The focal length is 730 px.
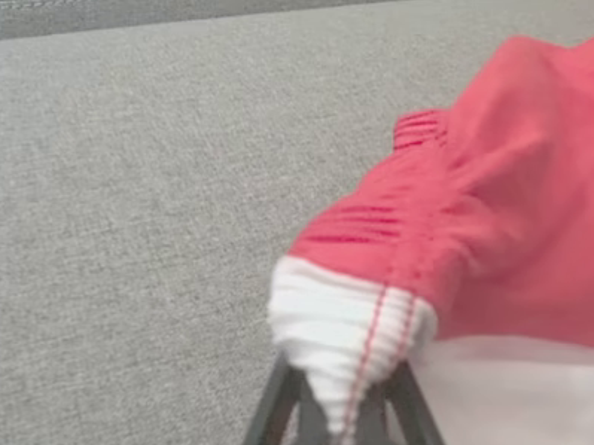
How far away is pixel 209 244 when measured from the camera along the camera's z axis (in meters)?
0.206

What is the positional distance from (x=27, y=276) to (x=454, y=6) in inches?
10.44

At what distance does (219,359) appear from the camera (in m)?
0.174

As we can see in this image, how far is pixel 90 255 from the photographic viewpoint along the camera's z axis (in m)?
0.203

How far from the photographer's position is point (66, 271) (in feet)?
0.648

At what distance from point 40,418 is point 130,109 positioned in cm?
13.8

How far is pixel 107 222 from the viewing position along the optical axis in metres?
0.215

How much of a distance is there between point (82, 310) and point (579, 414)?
0.122 metres

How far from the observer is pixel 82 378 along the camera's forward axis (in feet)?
0.554

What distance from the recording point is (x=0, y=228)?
0.212 metres

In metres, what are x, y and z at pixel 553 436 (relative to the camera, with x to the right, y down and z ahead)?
(0.043, 0.036, 0.117)

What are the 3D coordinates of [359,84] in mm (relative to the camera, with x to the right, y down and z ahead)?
(25, -53, 288)

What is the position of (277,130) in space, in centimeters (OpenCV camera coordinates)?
(-0.6, -3.1, 25.7)

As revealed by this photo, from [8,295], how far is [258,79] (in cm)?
14.0

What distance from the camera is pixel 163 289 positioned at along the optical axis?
0.192 metres

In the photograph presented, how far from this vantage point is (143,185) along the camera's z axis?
23.0 centimetres
